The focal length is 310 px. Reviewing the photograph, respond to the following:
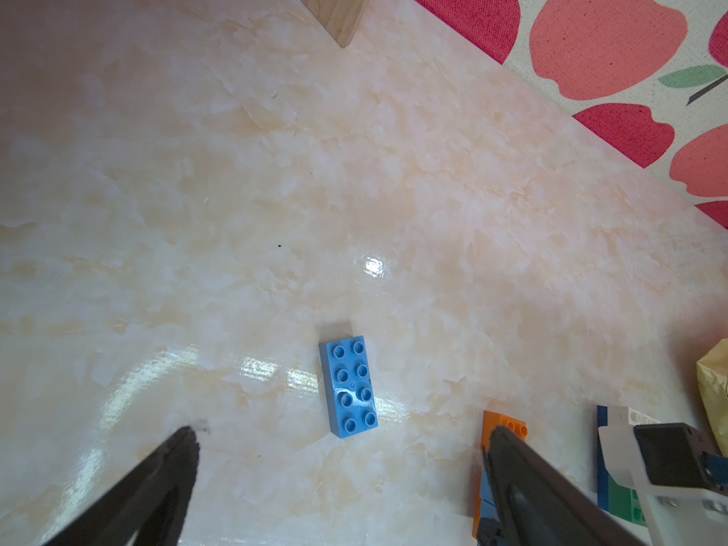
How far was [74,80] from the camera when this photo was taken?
205 millimetres

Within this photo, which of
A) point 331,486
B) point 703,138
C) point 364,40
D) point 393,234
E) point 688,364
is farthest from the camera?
point 703,138

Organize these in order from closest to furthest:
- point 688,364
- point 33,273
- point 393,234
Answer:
point 33,273 → point 393,234 → point 688,364

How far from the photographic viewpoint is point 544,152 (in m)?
0.43

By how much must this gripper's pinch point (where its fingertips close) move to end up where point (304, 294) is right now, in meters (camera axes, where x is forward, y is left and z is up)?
(0.150, 0.044, 0.032)

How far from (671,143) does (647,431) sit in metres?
0.53

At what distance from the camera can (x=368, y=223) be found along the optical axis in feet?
0.94

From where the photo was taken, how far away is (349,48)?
322 mm

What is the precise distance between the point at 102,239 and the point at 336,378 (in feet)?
0.60

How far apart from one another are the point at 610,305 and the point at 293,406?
0.42 meters

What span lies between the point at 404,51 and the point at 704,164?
568 mm

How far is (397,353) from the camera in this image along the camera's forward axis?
272 millimetres

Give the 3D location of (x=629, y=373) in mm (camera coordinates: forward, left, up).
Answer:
(406, -330, -117)

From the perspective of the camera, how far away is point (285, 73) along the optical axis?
0.28 metres

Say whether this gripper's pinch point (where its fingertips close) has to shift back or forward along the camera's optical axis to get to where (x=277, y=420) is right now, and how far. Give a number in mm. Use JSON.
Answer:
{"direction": "forward", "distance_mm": 123}

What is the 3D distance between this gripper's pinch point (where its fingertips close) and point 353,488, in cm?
17.1

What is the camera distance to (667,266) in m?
0.50

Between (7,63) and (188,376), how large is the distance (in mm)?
234

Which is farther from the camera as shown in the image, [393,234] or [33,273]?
[393,234]

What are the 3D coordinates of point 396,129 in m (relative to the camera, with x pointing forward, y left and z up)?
(0.327, -0.034, 0.144)

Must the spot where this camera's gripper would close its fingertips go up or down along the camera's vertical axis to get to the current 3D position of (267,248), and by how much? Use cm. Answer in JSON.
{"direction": "up", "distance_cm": 6.7}

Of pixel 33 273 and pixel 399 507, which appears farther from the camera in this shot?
pixel 399 507

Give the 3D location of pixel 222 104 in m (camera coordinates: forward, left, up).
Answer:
(0.249, 0.121, 0.134)

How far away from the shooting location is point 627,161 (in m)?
0.53

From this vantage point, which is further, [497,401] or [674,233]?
[674,233]

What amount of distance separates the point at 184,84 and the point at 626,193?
0.61 meters

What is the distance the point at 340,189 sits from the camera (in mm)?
281
